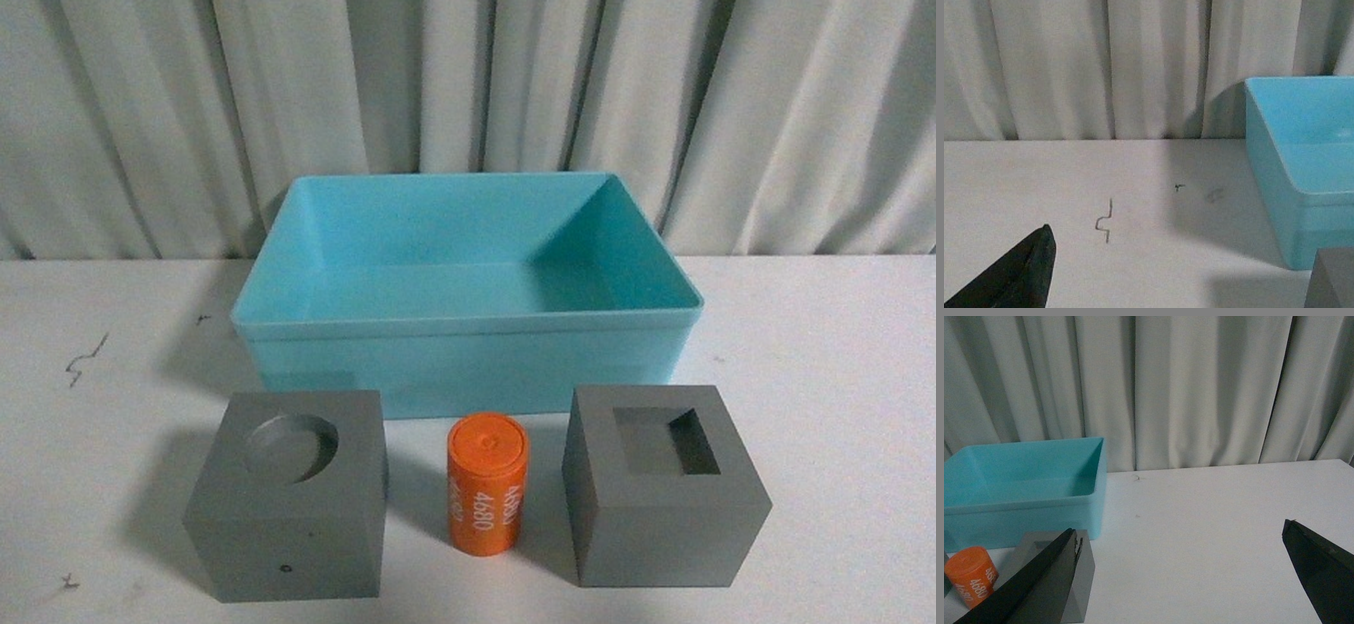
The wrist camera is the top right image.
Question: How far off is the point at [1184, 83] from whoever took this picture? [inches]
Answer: 22.6 in

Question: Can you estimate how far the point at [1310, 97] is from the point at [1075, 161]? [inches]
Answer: 12.6 in

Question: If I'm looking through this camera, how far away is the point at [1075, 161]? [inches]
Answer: 23.5 in

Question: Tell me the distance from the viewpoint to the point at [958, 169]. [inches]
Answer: 23.2 in

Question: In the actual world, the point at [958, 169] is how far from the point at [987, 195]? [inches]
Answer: 3.0 in

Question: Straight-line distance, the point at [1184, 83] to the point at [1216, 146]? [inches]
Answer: 4.0 in

